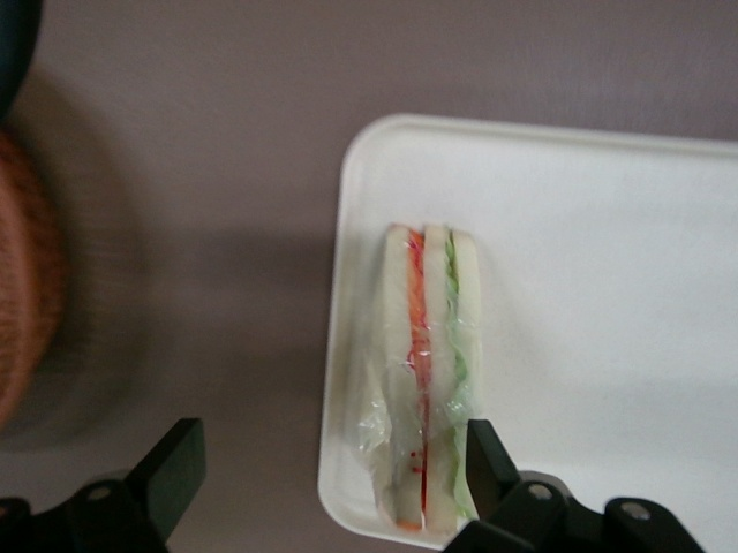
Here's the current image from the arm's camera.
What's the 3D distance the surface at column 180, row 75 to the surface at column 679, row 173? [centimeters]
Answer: I'd say 28.1 centimeters.
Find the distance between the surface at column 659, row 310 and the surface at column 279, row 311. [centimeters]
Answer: Close to 22.1 centimeters.
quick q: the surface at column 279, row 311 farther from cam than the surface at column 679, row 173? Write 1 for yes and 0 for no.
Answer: 1
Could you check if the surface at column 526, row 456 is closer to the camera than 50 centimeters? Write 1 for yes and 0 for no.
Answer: 1
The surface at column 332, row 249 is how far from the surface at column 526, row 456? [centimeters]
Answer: About 17.7 centimeters apart.
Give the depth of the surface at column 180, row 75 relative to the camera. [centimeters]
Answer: I'd estimate 26.0 centimeters.
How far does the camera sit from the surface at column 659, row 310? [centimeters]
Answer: 24.7 centimeters.
